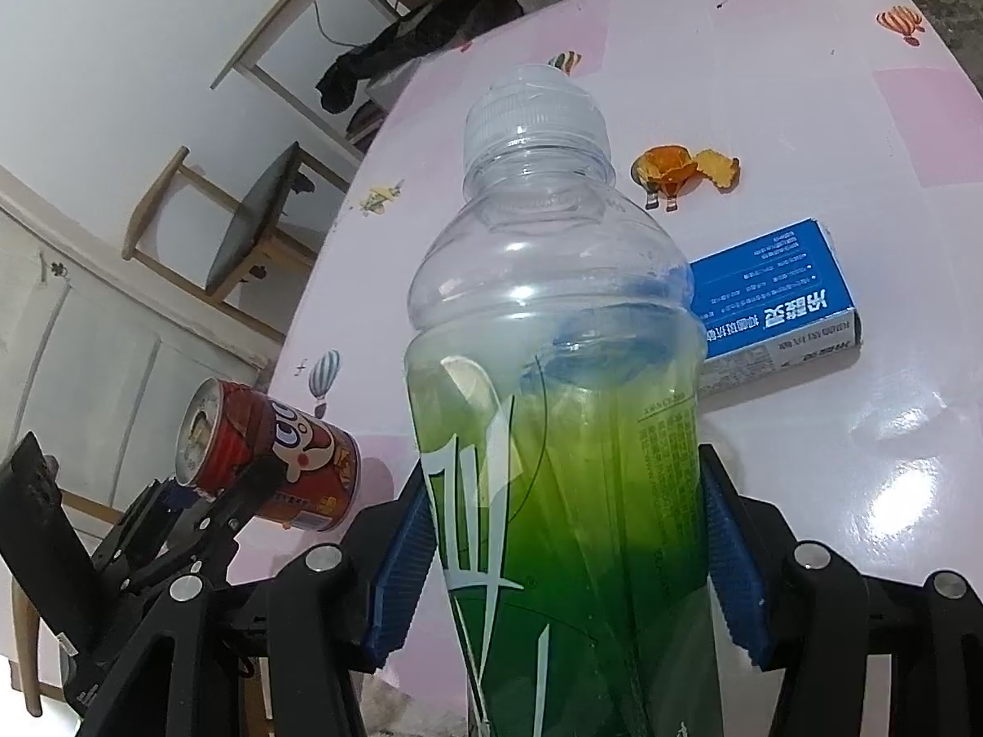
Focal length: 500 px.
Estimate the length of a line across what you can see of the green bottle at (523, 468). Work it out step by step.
Physical span ~ 5.5 cm
Edges: (425, 475), (697, 457)
Span in pixels = sqrt((697 - 425)**2 + (475 - 457)**2) = 273 px
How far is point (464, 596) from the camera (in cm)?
8.4
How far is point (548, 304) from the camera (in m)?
0.09
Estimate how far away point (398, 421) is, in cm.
30.5
